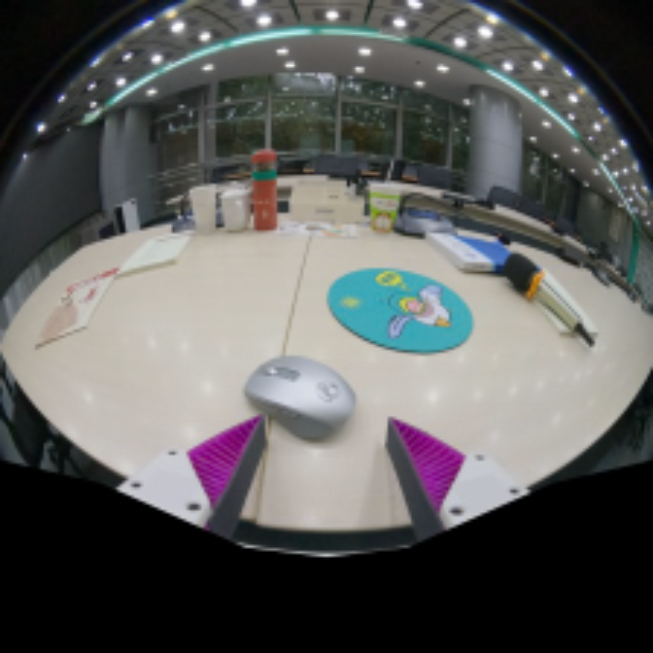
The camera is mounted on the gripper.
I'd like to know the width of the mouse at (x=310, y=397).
approx. 59 mm
